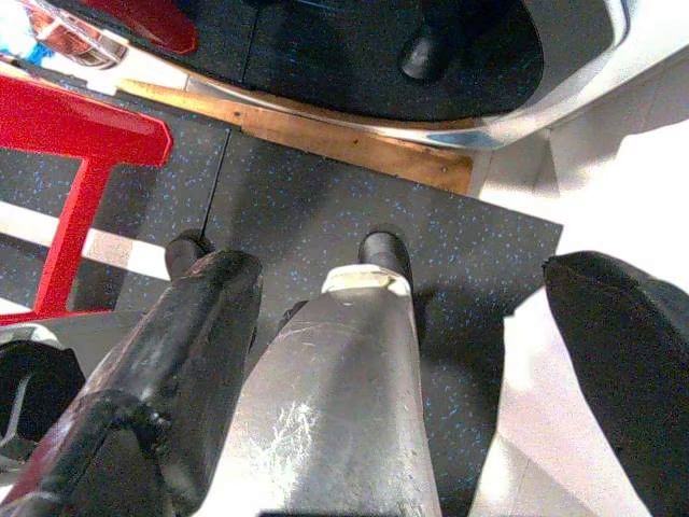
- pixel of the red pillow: red pillow not visible
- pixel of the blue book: not in the image
- camera range to the spot at pixel (121, 402): 54mm
